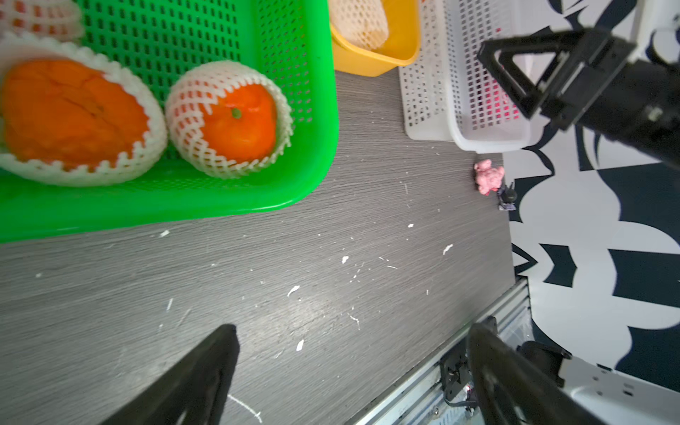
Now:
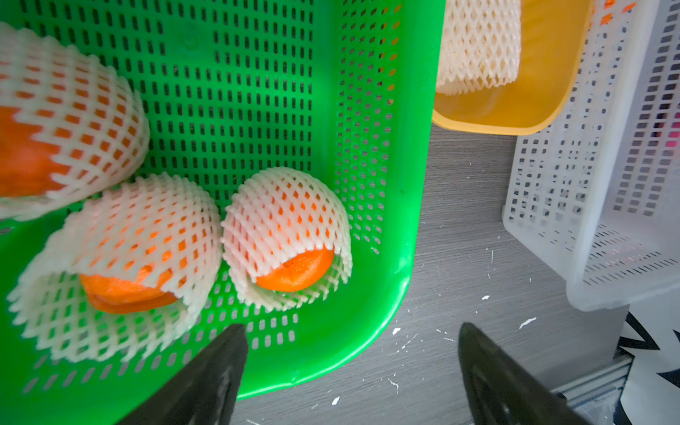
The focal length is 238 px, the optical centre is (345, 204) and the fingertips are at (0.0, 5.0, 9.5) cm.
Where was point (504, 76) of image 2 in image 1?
[381, 31]
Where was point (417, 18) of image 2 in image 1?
out of view
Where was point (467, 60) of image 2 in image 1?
[353, 15]
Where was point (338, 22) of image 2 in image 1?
out of view
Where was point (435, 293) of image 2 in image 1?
[370, 221]
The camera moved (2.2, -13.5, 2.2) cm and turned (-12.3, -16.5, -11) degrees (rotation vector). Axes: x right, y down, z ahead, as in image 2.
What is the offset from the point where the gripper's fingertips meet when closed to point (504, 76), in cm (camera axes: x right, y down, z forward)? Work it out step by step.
Same point in image 1: (381, 31)
Lens distortion: small, but non-square pixels can throw off triangulation
Estimated depth ≈ 20.1 cm
Right of the camera ≈ 13.4 cm
Down from the camera ≈ -10.1 cm
From the fingertips = (right, down, depth) - fingertips = (13.4, -10.1, 20.1) - (0.0, 5.0, 9.5) = (13.4, -15.1, 10.6) cm
Is that point where the fingertips would close? no
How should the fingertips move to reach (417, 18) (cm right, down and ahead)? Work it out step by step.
Same point in image 1: out of view, so can't triangulate
Estimated depth ≈ 11.3 cm
Right of the camera ≈ 3.4 cm
Down from the camera ≈ -8.3 cm
From the fingertips = (right, down, depth) - fingertips = (3.4, -8.3, 11.3) - (0.0, 5.0, 9.5) = (3.4, -13.3, 1.8) cm
Is that point where the fingertips would close? no
